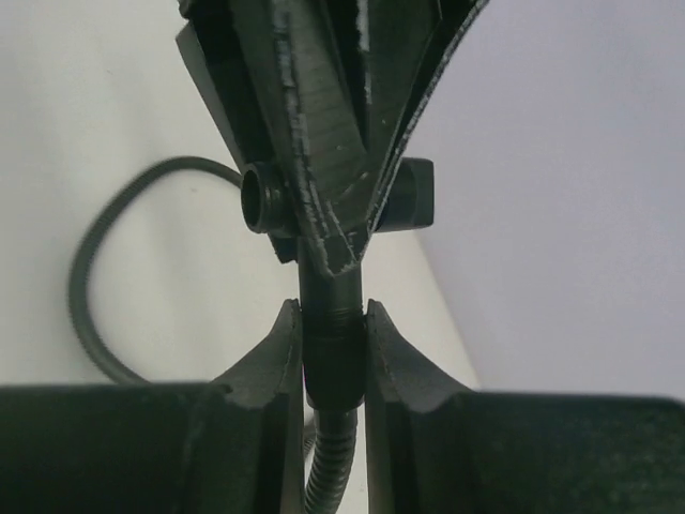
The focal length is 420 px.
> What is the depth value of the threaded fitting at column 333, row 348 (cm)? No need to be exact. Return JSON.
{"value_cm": 13}
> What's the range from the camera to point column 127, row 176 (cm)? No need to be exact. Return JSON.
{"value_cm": 39}
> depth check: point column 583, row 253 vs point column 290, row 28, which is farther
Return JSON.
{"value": "point column 583, row 253"}
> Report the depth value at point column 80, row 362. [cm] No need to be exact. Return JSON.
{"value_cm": 30}
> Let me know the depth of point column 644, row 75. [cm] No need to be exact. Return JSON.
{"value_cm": 54}
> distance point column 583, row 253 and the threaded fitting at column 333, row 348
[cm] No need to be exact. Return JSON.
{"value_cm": 58}
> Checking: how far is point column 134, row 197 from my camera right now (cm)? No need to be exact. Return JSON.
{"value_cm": 38}
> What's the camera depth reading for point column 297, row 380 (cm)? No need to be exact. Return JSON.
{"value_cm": 10}
